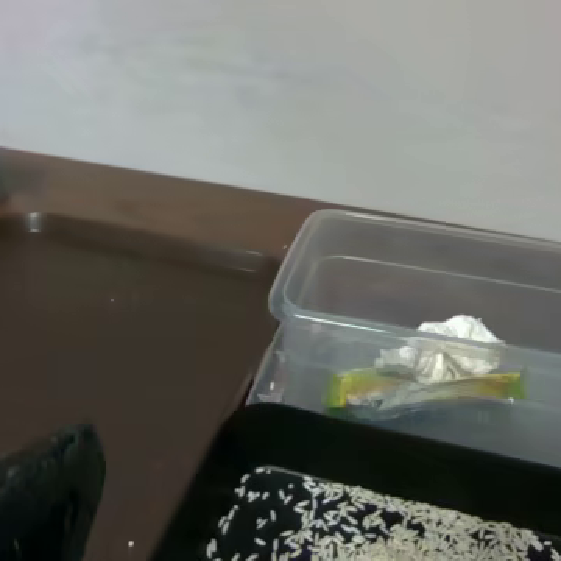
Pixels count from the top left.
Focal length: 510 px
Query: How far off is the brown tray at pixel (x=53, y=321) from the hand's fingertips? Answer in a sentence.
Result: Measured at the fingertips, my distance to the brown tray is 13.7 inches.
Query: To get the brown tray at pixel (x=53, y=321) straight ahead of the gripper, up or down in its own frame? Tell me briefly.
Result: The gripper should go down.
